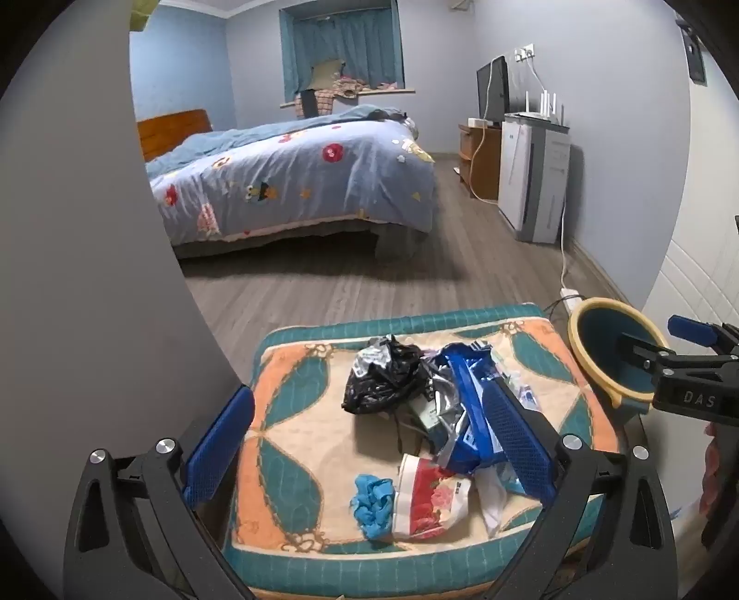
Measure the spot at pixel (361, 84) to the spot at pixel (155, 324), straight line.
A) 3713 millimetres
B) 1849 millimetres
A

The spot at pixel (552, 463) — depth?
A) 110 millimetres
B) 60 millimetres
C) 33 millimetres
B

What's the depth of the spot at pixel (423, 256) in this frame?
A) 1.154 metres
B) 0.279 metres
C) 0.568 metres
A

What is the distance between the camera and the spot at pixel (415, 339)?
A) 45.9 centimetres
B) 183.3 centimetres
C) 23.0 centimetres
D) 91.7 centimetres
A

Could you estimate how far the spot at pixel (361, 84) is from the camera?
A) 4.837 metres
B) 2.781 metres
B

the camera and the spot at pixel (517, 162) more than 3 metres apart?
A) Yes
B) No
B

